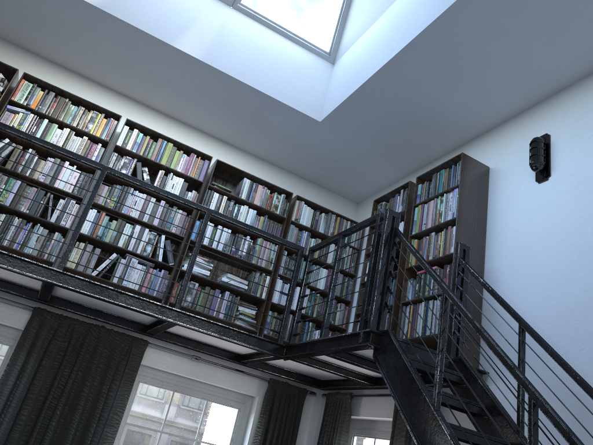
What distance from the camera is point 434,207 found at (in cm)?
410

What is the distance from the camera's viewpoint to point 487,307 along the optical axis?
3.56 m

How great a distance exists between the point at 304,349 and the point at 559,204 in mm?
1999

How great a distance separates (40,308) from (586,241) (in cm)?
392

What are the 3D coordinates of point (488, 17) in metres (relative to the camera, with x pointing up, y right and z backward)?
(1.20, 1.25, -3.34)

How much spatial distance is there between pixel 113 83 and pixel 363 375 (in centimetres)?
350

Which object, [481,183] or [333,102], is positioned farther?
[333,102]

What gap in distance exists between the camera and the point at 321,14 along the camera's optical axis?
15.6ft

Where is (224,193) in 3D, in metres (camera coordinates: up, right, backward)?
(0.08, -0.68, -4.91)

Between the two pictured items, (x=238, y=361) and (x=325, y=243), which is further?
(x=238, y=361)

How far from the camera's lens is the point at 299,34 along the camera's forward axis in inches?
192

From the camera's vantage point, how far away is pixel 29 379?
12.6 feet

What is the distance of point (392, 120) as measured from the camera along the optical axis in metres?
4.48

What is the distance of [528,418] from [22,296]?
3.69m

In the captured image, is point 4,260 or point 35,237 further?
point 35,237

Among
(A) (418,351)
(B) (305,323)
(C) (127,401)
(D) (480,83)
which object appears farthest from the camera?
(B) (305,323)

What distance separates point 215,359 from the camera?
15.2ft

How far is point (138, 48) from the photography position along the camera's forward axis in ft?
14.3

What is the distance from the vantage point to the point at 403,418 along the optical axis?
2588 mm

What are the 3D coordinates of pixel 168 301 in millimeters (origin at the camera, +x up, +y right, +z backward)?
(-834, -1075, -4322)

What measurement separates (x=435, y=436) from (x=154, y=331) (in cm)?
258

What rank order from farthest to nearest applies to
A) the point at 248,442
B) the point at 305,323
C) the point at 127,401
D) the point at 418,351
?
the point at 305,323 → the point at 248,442 → the point at 127,401 → the point at 418,351

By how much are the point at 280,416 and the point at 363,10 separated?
372 centimetres
